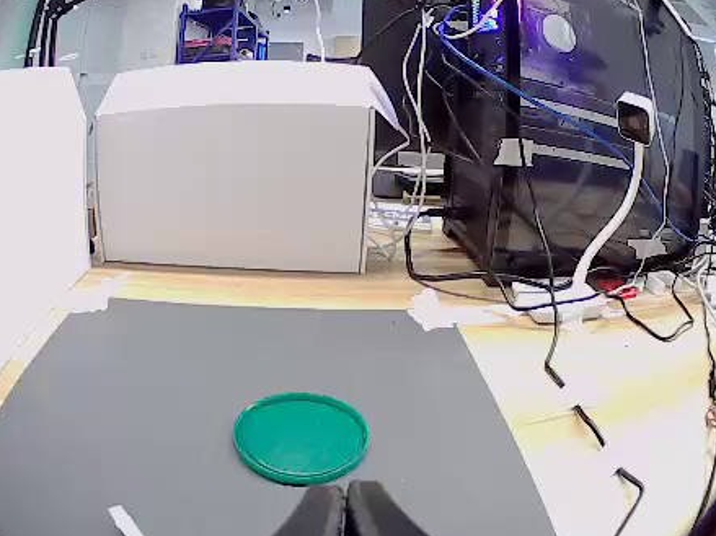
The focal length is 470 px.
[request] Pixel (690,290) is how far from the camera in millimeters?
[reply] The estimated depth of pixel (690,290) from the camera is 489mm.
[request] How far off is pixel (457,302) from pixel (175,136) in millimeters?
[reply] From pixel (175,136) to pixel (457,302) it is 354mm.
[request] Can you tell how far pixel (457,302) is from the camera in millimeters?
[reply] The camera sees pixel (457,302) at a depth of 473mm.
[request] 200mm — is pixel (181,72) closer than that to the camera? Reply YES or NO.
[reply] NO.
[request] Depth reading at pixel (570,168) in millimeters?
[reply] From the viewpoint of this photo, pixel (570,168) is 470mm away.
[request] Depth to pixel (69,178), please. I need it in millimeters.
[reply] Seen from the camera, pixel (69,178) lies at a depth of 425mm.
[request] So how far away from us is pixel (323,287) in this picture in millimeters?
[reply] From where the picture was taken, pixel (323,287) is about 498mm away.
